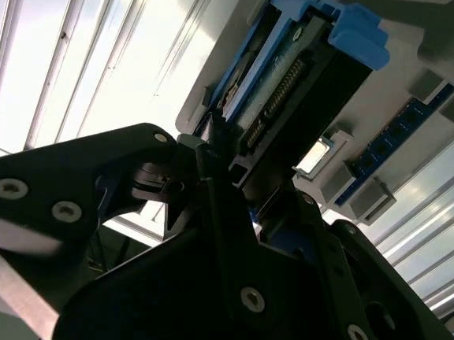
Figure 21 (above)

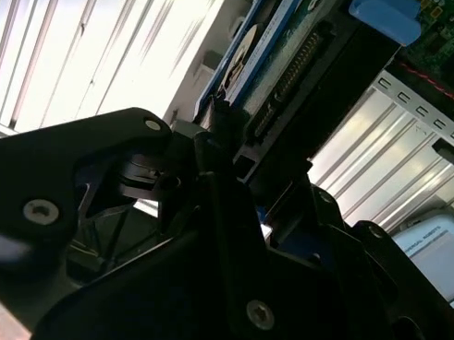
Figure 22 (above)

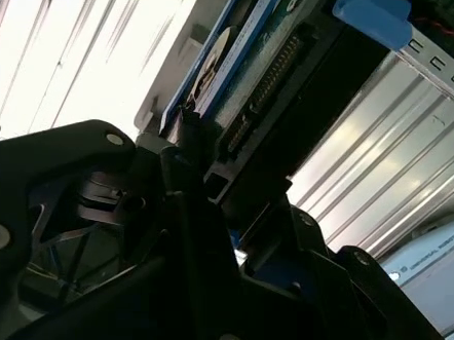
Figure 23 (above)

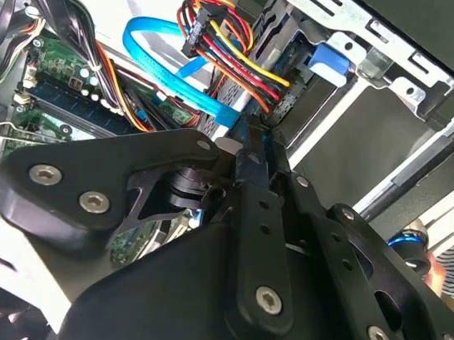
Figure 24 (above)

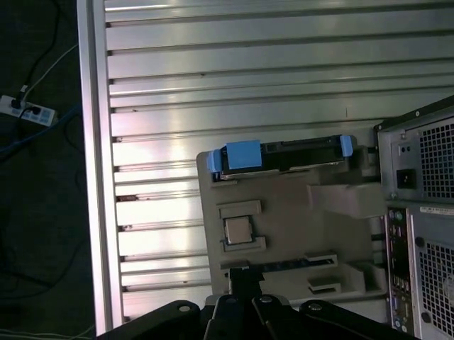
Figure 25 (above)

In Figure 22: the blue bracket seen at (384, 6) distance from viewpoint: 10 centimeters
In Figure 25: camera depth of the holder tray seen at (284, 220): 37 centimeters
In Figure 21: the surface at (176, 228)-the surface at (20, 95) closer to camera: the surface at (176, 228)
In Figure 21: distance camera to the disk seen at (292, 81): 10 centimeters
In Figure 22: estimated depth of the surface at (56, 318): 6 centimeters
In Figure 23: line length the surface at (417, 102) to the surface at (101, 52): 38 centimeters
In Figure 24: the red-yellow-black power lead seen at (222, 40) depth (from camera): 14 centimeters
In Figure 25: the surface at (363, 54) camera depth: 39 centimeters
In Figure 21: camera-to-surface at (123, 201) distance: 10 centimeters
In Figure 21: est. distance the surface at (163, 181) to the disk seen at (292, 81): 5 centimeters
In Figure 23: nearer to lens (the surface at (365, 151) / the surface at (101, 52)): the surface at (101, 52)
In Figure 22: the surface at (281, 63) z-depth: 13 centimeters
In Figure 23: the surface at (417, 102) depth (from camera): 50 centimeters
